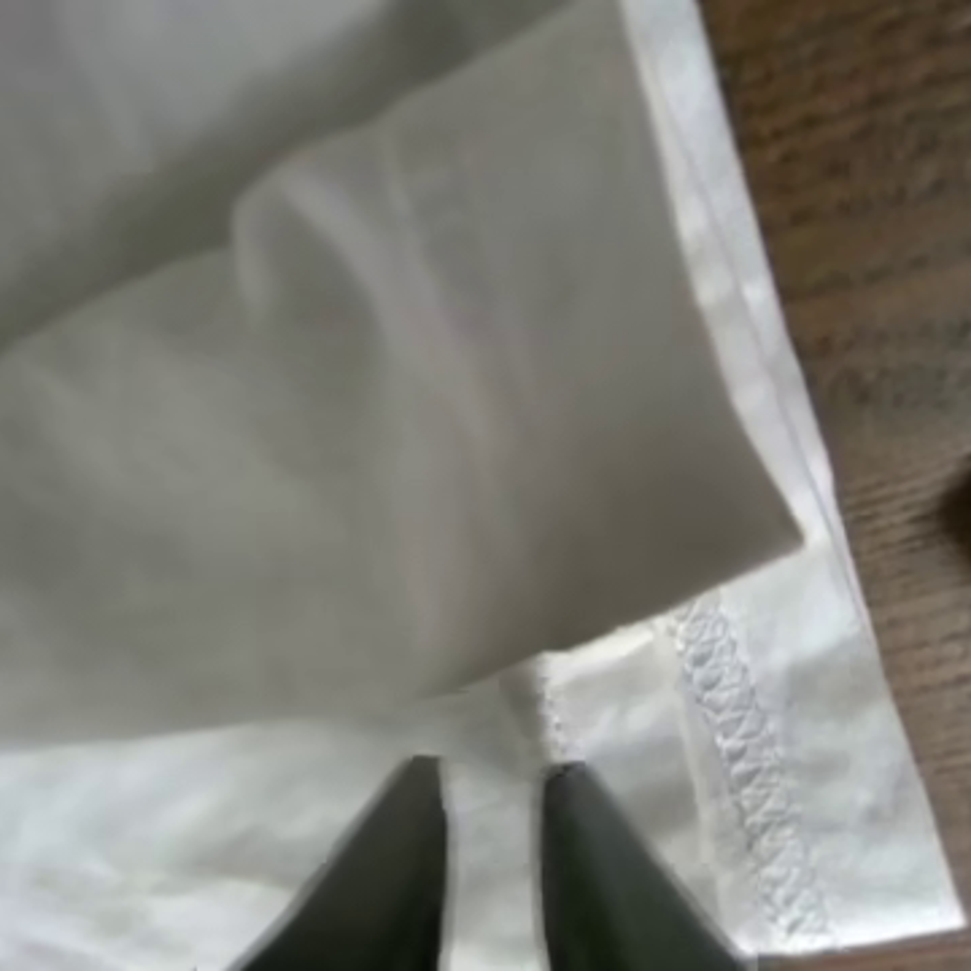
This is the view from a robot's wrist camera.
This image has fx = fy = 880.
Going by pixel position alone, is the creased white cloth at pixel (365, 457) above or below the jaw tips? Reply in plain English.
The creased white cloth at pixel (365, 457) appears above the jaw tips in the frame.
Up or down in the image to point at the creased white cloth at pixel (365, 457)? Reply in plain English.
In the wrist camera image, pointing straight at the creased white cloth at pixel (365, 457) requires the gripper to move up.
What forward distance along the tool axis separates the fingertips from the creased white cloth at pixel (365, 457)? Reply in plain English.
The axial distance from the jaws to the creased white cloth at pixel (365, 457) is 0.020m.
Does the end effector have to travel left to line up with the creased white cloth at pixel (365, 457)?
yes
